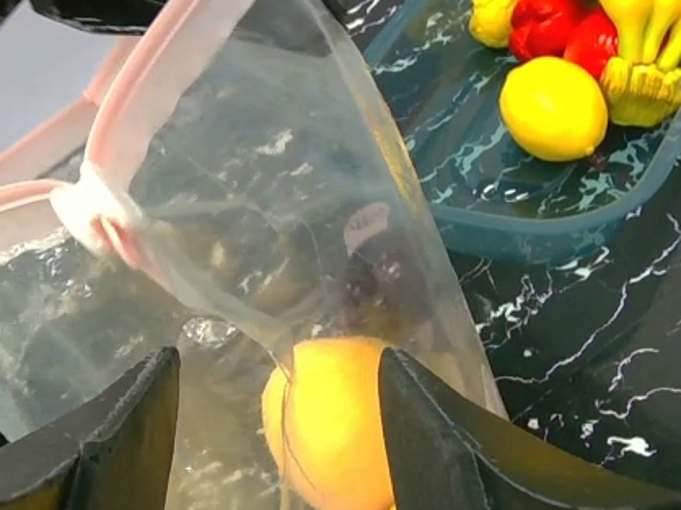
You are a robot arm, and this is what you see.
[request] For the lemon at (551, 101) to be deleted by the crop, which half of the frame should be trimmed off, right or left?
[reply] right
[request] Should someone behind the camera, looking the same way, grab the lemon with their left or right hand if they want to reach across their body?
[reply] left
